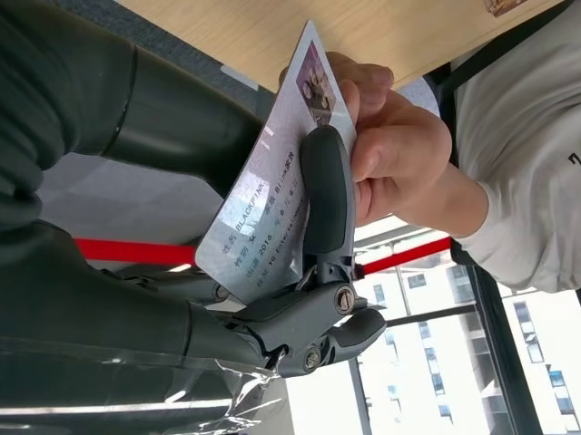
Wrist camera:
the point at x=485, y=281 vs the point at x=447, y=25 nearer camera: The point at x=447, y=25
measured distance the point at x=348, y=381 to the point at x=475, y=288: 5 ft
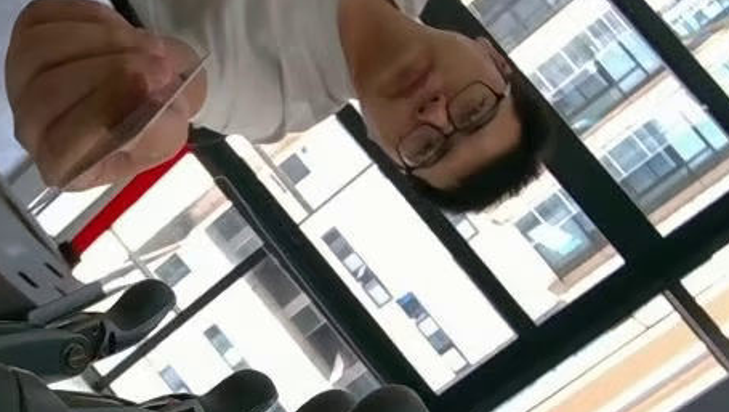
measured distance the point at x=699, y=92 to the point at x=377, y=170: 5 ft
